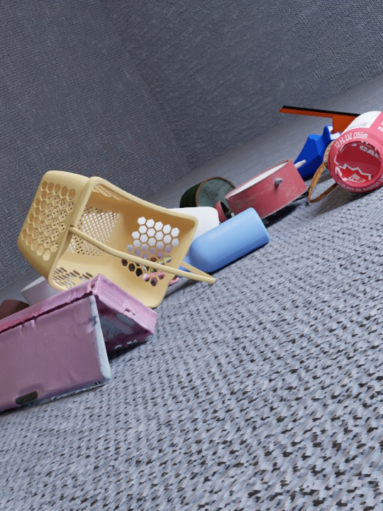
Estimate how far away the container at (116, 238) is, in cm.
72.8
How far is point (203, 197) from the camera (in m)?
1.103
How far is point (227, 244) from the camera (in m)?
0.780
